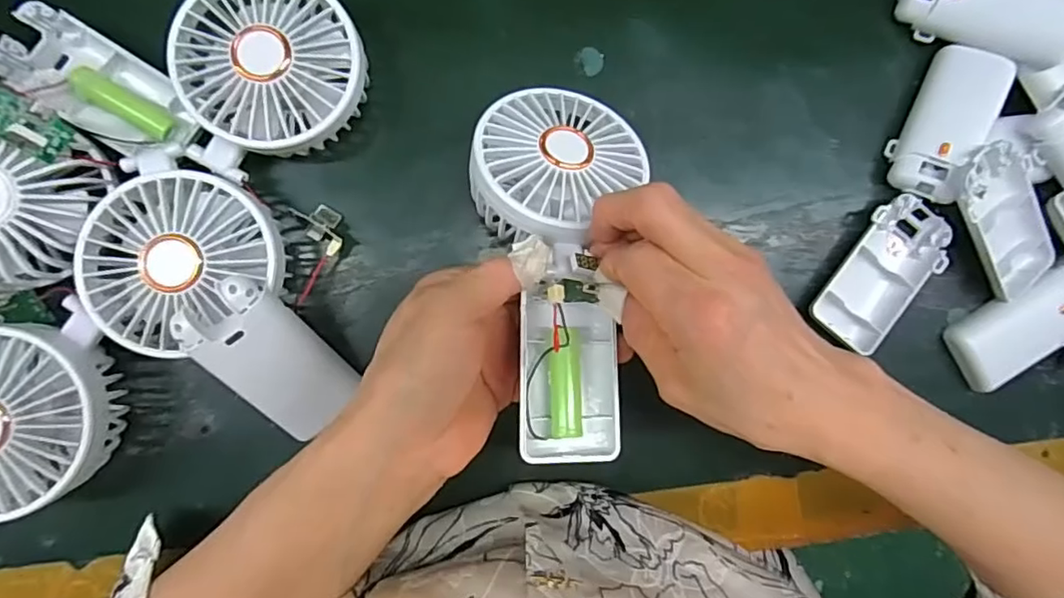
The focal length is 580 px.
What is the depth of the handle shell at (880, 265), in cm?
34.7
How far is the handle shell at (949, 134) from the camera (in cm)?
34.2
